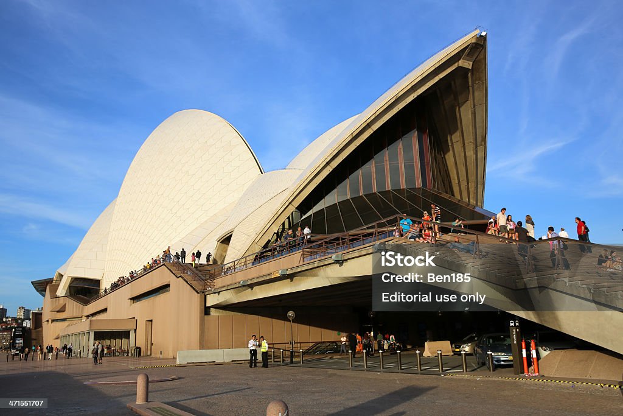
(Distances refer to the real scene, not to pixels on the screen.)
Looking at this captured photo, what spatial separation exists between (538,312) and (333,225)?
1619 centimetres

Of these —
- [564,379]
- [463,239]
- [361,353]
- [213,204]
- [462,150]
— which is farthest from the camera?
[213,204]

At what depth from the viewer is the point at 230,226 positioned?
3522cm

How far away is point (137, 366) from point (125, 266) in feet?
97.6

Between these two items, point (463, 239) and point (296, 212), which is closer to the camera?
point (463, 239)

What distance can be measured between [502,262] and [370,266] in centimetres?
422

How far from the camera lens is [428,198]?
27.0 meters

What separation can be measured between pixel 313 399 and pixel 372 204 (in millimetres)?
18134

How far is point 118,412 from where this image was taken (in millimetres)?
9031

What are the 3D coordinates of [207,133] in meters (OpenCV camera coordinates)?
(-9.91, -7.09, 49.81)

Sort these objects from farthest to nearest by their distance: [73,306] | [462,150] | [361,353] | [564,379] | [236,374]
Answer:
[73,306] > [462,150] > [361,353] > [236,374] > [564,379]

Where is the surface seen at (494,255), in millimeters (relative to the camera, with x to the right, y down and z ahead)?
(4559, 1179, 12961)

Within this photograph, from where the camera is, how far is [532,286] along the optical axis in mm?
11820

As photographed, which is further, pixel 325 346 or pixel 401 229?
pixel 325 346

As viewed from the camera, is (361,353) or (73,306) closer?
(361,353)

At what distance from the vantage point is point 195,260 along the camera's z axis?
3781cm

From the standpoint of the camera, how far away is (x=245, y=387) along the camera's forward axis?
12789 millimetres

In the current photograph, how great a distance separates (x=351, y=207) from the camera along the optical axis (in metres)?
27.9

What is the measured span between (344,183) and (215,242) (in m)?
12.8

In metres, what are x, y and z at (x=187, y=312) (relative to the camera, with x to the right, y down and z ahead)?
(-6.59, 5.54, 27.75)

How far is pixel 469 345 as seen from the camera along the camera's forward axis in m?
22.1

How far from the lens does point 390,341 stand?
28203 mm

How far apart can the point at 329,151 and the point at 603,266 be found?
1701 cm
